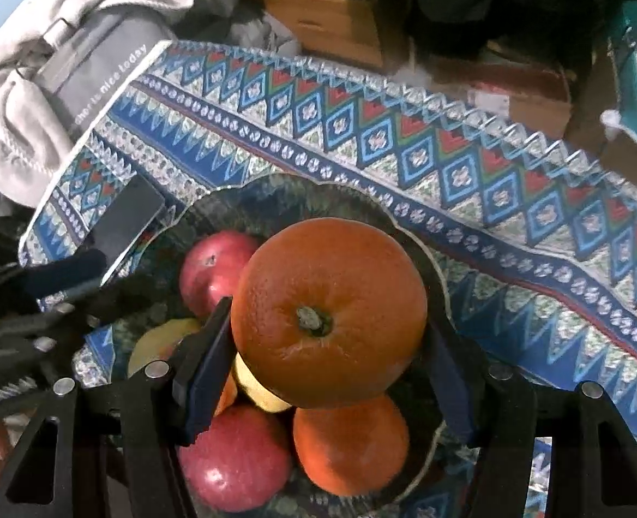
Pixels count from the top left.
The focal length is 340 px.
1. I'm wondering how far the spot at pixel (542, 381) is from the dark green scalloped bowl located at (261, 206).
23.9 centimeters.
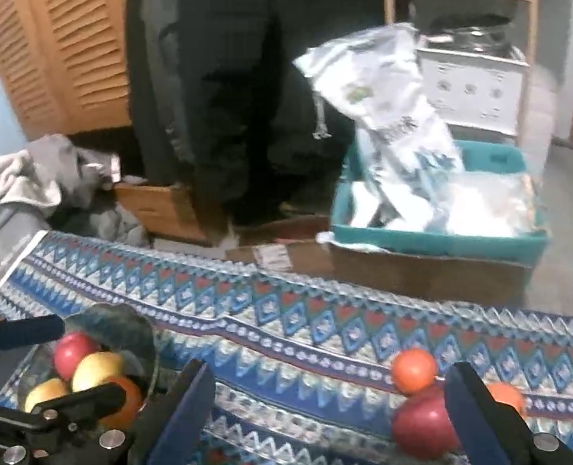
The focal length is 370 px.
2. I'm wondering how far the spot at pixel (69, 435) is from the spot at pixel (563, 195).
142.0 centimeters.
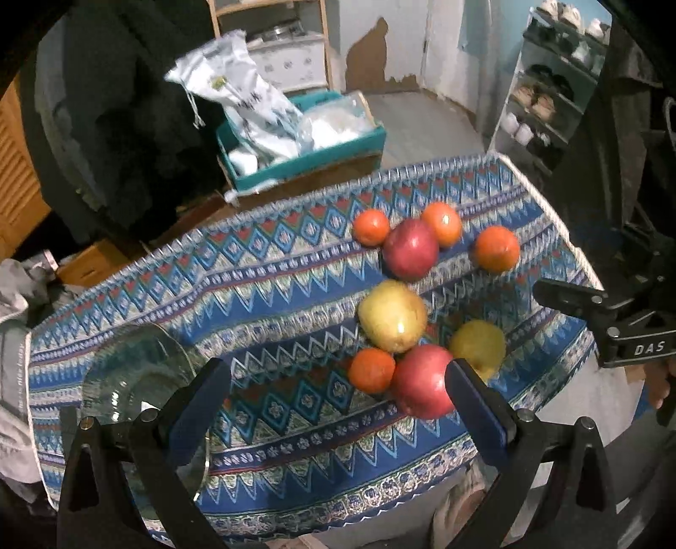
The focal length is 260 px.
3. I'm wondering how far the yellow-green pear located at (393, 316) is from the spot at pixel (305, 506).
20.4 centimeters.
